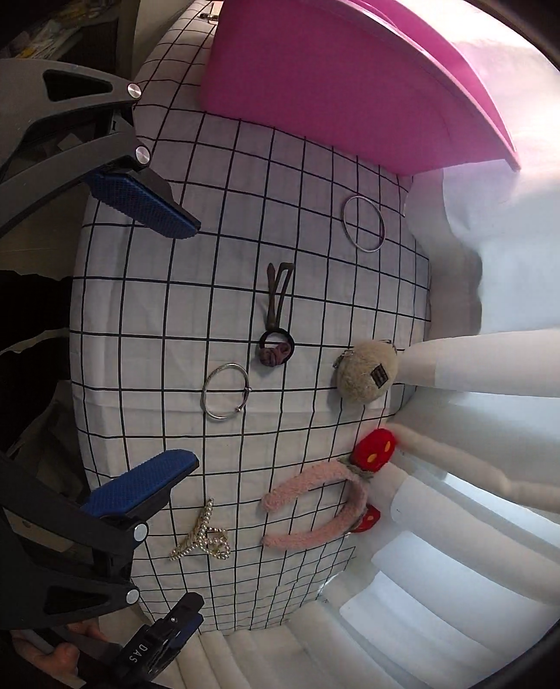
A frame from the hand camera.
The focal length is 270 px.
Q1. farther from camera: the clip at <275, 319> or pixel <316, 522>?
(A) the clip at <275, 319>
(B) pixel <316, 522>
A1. (B) pixel <316, 522>

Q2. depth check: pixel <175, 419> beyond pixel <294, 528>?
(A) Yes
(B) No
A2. (B) No

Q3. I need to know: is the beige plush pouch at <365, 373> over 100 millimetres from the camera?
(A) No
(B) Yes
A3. (B) Yes

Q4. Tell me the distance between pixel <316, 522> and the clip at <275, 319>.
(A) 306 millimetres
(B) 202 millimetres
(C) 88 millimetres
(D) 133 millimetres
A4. (A) 306 millimetres

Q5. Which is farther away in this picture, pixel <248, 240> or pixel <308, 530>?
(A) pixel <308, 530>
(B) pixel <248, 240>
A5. (A) pixel <308, 530>

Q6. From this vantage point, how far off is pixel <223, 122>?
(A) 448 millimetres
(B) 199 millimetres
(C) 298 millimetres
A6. (B) 199 millimetres

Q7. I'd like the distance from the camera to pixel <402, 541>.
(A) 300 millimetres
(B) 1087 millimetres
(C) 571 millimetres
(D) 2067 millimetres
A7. (A) 300 millimetres

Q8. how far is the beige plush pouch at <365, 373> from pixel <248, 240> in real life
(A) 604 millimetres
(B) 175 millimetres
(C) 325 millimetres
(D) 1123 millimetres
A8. (B) 175 millimetres

